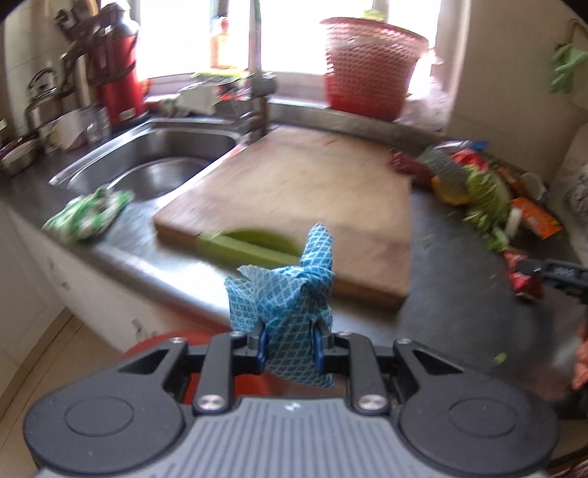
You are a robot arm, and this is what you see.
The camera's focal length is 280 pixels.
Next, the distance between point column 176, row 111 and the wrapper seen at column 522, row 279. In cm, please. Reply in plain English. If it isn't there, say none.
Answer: Around 83.4 centimetres, point to point.
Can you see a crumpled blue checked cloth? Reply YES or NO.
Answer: YES.
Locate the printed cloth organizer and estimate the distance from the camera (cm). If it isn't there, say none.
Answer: none
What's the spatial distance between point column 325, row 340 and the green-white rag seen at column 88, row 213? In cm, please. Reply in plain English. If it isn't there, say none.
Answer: Somewhere around 32.1 centimetres.
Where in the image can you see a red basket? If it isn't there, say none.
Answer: column 371, row 74
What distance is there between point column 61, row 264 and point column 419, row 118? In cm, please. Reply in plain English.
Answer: Roughly 86.9 centimetres.
